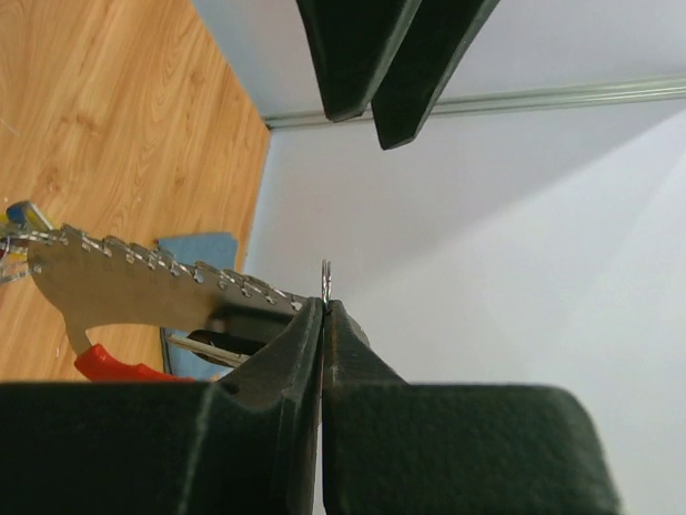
which is deeper the point at (34, 305) or the point at (538, 273)

the point at (538, 273)

How far apart, point to point, are the point at (34, 305) and the point at (172, 269)? (in inches)

around 15.3 inches

am i right that the point at (545, 342) is further from camera than the point at (37, 44)
(Y/N)

Y

Compute the depth of the point at (554, 308) in camera coordinates. (in inches)

around 28.8 inches

What's the range from the camera to the point at (172, 269)? (in inches)

around 6.1 inches

Distance of the point at (436, 381) from the lens? (in inches)

around 28.6 inches

How far apart are the point at (436, 381) and the point at (554, 308) in real space, point to point? (in inches)

around 9.3 inches

